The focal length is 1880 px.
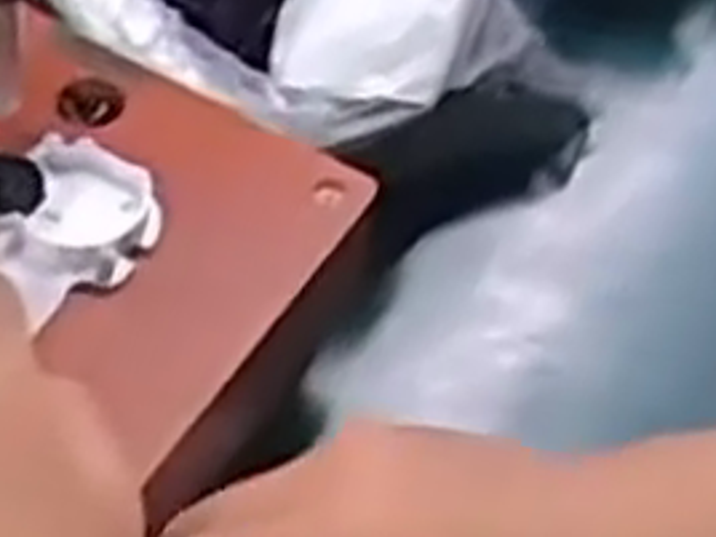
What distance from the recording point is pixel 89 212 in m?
0.452

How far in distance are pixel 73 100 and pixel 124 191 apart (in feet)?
0.123

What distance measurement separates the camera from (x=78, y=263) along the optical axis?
439mm

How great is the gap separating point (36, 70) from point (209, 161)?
5.2 cm

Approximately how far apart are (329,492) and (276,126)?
13.5 cm

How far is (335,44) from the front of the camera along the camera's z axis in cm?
50.0

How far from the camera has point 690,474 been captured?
1.338 ft

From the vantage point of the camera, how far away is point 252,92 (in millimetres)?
494

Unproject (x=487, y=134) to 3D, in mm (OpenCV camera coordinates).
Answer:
(37, -38, 543)

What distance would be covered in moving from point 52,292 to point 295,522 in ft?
0.320

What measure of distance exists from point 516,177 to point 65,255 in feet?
0.565

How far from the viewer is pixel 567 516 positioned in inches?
15.46

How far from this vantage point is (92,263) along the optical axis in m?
0.439

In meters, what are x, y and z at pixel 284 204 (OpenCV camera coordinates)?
(-0.018, -0.016, 0.466)

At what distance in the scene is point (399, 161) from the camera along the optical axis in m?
0.519

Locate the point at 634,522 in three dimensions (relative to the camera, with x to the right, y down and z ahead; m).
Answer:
(0.057, 0.053, 0.397)

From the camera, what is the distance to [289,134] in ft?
1.581
